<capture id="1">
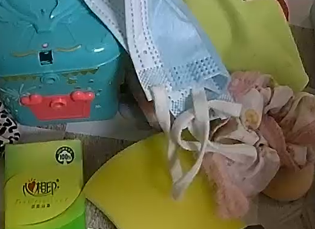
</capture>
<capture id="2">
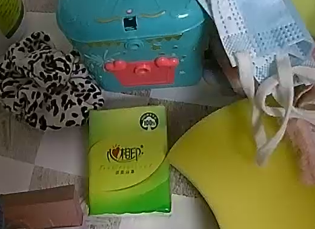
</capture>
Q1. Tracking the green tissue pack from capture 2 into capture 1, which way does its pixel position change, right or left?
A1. left

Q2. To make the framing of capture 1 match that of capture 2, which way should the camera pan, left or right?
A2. left

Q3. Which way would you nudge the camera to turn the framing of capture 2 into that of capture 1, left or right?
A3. right

